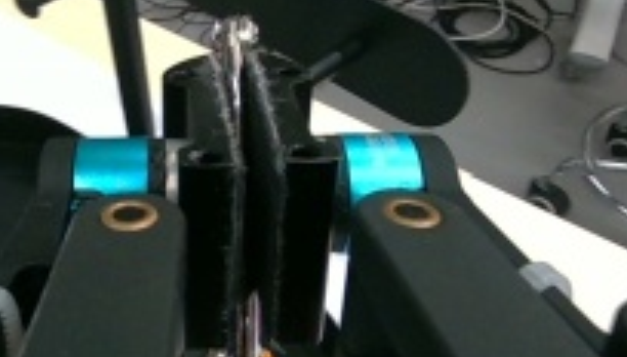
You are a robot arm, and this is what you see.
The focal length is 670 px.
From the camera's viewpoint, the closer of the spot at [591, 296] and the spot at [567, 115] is the spot at [591, 296].
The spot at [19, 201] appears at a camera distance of 33.0 centimeters.
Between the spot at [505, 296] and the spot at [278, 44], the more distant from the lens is the spot at [278, 44].
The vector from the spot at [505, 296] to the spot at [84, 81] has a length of 37.9 centimeters.
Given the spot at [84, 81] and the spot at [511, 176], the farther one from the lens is the spot at [511, 176].
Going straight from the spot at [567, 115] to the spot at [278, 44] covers 135.2 centimeters.
